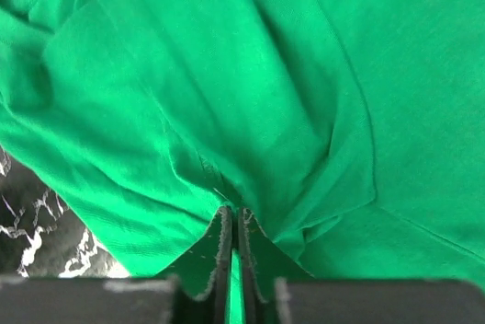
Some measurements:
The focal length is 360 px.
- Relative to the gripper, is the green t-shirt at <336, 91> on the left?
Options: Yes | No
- No
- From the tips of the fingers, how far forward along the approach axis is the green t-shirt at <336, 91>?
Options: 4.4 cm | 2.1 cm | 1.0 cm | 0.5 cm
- 4.4 cm
